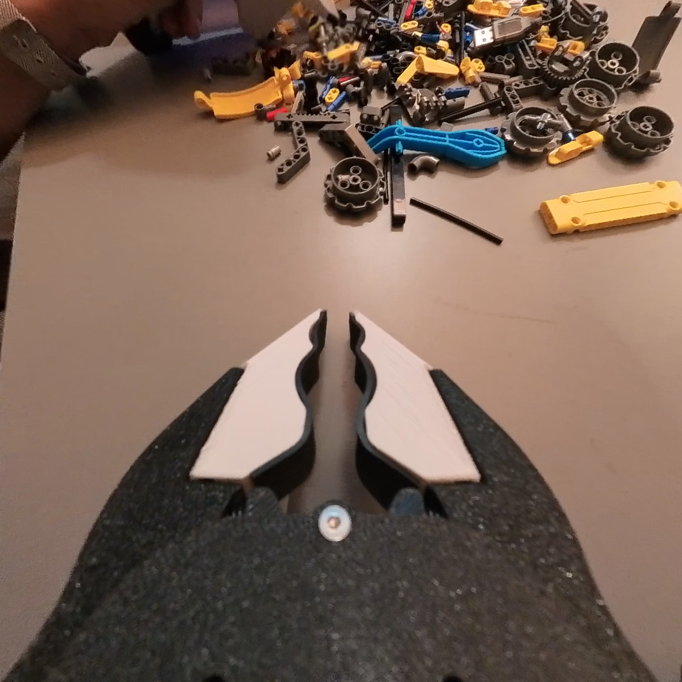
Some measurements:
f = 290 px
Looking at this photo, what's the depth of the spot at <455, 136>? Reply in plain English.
19.8 cm, roughly.

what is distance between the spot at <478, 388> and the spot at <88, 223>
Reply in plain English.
~26.6 cm

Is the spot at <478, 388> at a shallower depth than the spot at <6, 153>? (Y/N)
Y.

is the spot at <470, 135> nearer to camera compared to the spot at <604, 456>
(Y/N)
N.

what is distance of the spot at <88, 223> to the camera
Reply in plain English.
The spot at <88, 223> sits about 19.0 cm away.

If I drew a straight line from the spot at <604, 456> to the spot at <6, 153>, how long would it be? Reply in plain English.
Somewhere around 44.7 cm.

